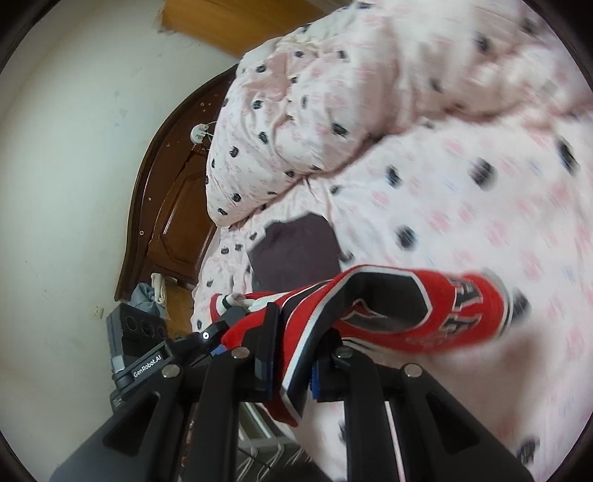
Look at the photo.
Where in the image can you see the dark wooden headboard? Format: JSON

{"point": [167, 208]}

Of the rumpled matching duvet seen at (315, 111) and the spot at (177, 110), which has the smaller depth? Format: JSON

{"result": "rumpled matching duvet seen at (315, 111)"}

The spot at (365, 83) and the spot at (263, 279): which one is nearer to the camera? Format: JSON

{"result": "spot at (365, 83)"}

